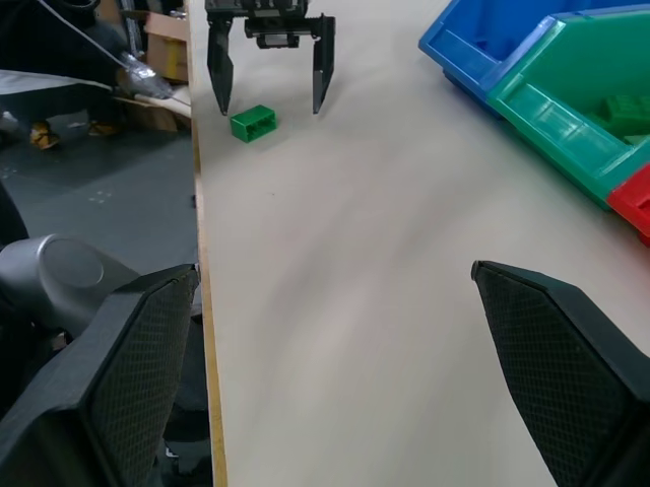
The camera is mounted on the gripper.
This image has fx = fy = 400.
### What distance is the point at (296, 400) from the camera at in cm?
16.7 cm.

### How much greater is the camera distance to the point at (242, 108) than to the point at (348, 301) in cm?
13.6 cm.

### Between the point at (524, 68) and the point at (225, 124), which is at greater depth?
The point at (225, 124).

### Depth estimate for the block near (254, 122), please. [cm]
29.8 cm.

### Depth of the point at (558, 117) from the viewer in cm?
25.1 cm.

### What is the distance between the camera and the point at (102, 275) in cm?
38.1 cm.

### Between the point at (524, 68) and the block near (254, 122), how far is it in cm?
19.1 cm.

